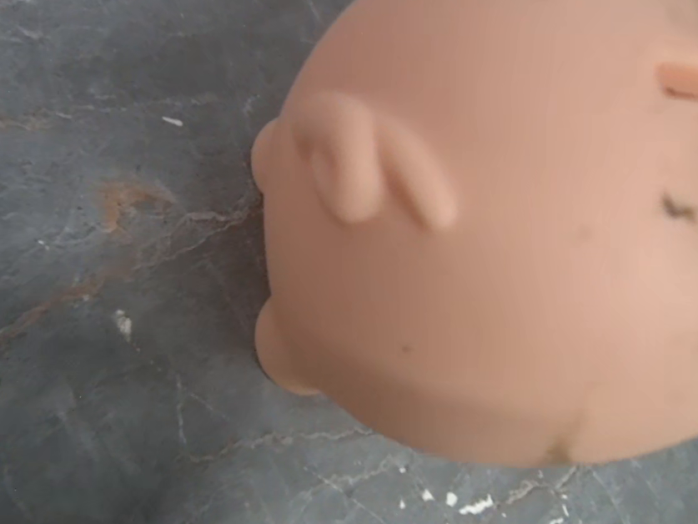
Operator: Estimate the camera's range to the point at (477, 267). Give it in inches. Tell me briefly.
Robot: Measured from the camera, the point at (477, 267) is 3.3 inches away.
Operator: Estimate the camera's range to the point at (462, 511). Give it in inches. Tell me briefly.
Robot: Measured from the camera, the point at (462, 511) is 7.0 inches away.
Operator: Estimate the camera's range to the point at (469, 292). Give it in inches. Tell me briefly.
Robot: Measured from the camera, the point at (469, 292) is 3.4 inches away.
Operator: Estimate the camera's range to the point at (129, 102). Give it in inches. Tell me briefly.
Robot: Measured from the camera, the point at (129, 102) is 5.5 inches away.
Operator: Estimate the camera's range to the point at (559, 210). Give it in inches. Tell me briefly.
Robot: Measured from the camera, the point at (559, 210) is 3.3 inches away.
